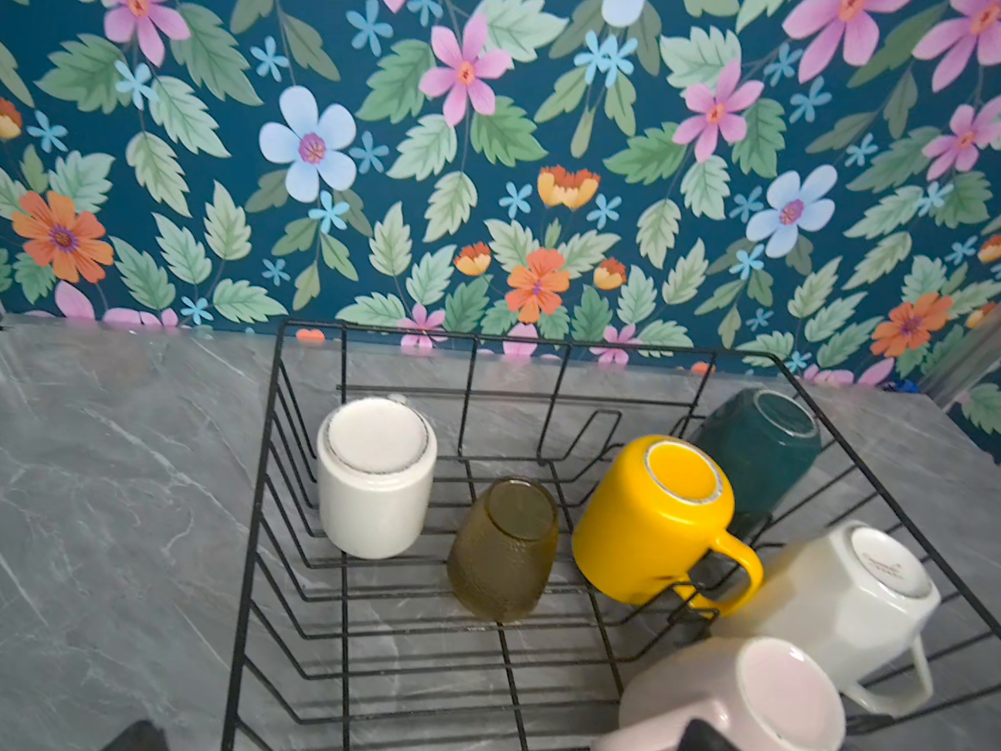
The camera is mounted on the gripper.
How long would the matte cream mug at pixel <373, 475> be if I held it up to a ruler in centimetres? A rough figure will do.
In real life, the matte cream mug at pixel <373, 475> is about 11 centimetres long.
So how far away from us is the pale pink mug at pixel <747, 709> in this picture in centimetres? A rough figure will do.
The camera's distance to the pale pink mug at pixel <747, 709> comes out to 24 centimetres.
How far from the camera would you say the faceted white mug at pixel <852, 605> is in centimetres? A rough figure will do.
In this image, the depth of the faceted white mug at pixel <852, 605> is roughly 29 centimetres.
Checking: how far is the dark green mug at pixel <754, 444> from my camera right now in centimetres? A rough figure will do.
The dark green mug at pixel <754, 444> lies at roughly 37 centimetres from the camera.
Would you mind estimating how wide the matte cream mug at pixel <373, 475> is in centimetres? A rough figure will do.
Edge to edge, the matte cream mug at pixel <373, 475> spans 8 centimetres.
The glossy yellow mug at pixel <652, 517> is how far from the camera in centimetres? A rough figure will do.
The distance from the camera to the glossy yellow mug at pixel <652, 517> is 33 centimetres.
